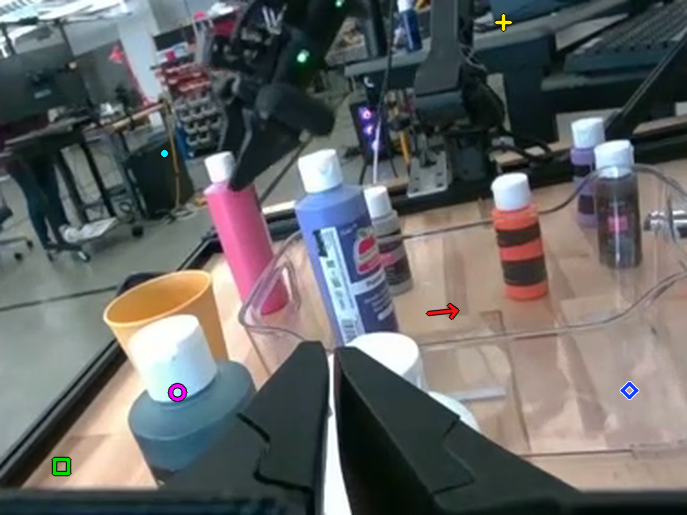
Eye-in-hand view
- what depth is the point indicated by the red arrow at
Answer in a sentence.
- I'd estimate 47.9 cm.
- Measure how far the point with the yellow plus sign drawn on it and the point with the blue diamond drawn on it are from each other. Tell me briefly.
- Around 103.6 cm.
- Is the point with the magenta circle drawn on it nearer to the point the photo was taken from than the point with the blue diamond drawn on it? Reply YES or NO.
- YES
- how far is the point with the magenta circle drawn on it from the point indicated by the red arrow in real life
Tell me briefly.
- About 30.2 cm apart.
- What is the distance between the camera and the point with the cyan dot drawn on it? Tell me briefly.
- About 368.0 cm from the camera.
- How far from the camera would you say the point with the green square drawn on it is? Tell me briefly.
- Close to 41.1 cm.
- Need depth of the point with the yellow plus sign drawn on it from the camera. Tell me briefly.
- Estimated at 117.7 cm.
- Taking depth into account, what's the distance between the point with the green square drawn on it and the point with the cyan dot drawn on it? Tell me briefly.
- approx 349.9 cm
